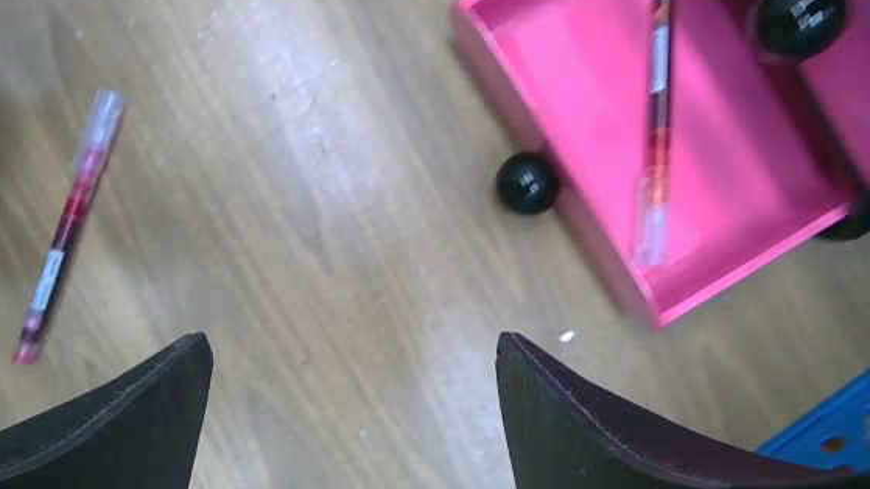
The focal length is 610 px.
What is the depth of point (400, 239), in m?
0.309
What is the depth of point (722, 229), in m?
0.298
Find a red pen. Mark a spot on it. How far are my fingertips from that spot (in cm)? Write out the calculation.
Where the fingertips would meet: pixel (351, 349), depth ≈ 14.9 cm
Red pen: pixel (111, 102), depth ≈ 30.0 cm
Forward = object depth − fingertip depth = 30.0 − 14.9 = 15.1 cm
Right of the fingertips ≈ -12.5 cm
Down from the fingertips ≈ -10.2 cm
Total distance = √(forward² + right² + down²) = √(15.1² + (-12.5)² + (-10.2)²) = 22.1 cm
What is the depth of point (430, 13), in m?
0.310
